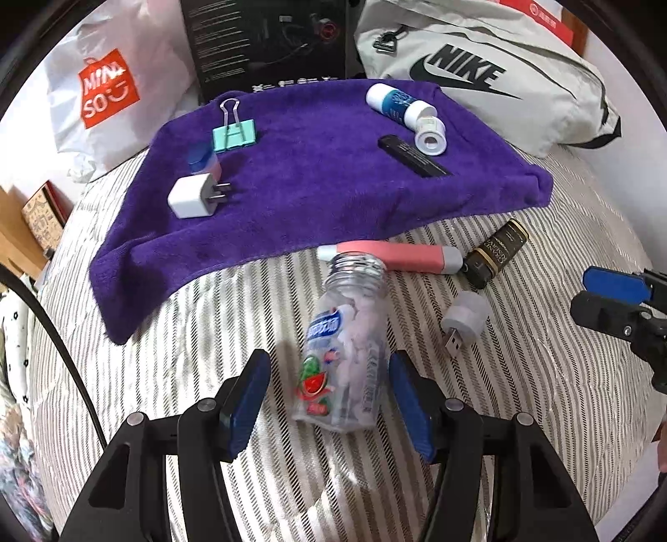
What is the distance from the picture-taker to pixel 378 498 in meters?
0.09

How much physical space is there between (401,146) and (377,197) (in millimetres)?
95

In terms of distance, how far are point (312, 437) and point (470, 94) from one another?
1.224 feet

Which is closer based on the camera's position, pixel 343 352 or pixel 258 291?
pixel 343 352

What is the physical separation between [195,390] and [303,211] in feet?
0.38

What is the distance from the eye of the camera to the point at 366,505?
9.0 centimetres

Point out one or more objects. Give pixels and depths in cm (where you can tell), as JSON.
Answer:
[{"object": "striped bedspread", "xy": [520, 395], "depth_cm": 10.9}, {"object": "clear candy bottle", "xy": [343, 355]}, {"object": "purple towel", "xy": [325, 175], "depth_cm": 18.3}]

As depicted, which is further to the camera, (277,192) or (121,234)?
(277,192)

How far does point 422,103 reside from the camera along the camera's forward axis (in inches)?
7.39

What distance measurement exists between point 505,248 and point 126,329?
0.26 meters

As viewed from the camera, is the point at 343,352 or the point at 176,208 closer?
the point at 343,352

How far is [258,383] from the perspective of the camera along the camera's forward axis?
95 millimetres

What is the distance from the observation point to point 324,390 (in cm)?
9.5

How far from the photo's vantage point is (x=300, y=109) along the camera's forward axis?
0.771 ft

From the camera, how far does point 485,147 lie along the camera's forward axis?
0.610 ft

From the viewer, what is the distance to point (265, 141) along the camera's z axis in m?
0.21

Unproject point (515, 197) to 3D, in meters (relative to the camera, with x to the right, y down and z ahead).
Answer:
(0.147, -0.072, 0.154)

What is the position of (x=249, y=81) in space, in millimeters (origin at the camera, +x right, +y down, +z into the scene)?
(-111, -287, 253)
